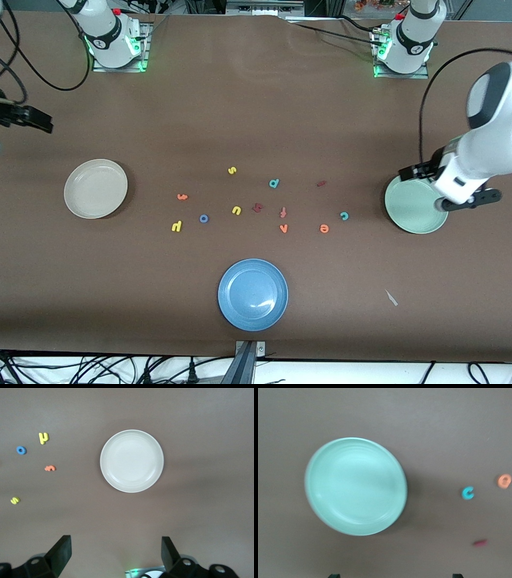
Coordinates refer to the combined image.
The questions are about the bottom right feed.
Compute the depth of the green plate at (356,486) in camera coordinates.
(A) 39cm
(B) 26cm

(A) 39cm

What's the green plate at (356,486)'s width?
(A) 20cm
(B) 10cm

(A) 20cm

